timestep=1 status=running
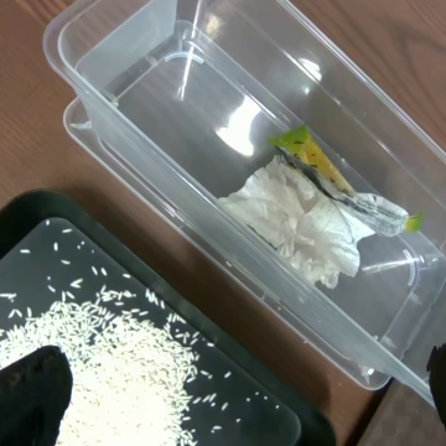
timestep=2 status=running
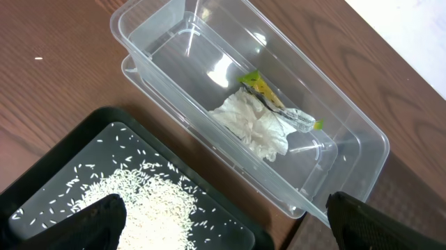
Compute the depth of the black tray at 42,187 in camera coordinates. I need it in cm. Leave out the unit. 25.4
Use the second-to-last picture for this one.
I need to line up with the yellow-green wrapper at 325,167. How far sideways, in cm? right 6.2
